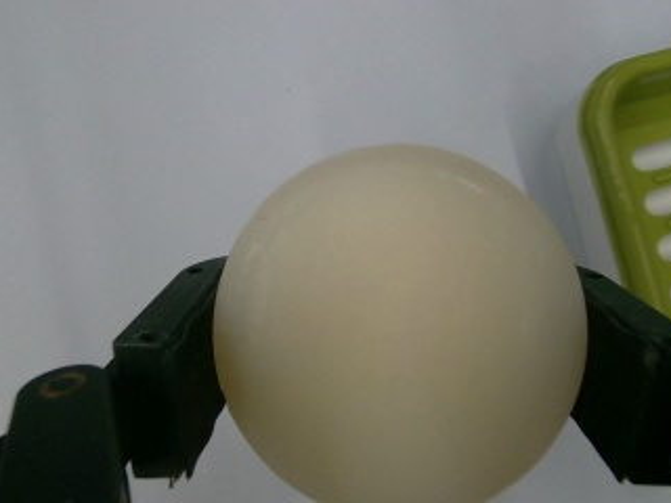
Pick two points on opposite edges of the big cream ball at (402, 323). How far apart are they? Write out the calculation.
Physical size: about 6.1 cm
Endpoints: (214, 323), (583, 323)
Size in pixels = 583 - 214 = 369 px
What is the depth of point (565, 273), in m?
0.075
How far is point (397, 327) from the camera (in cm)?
6.8
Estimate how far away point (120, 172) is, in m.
0.191
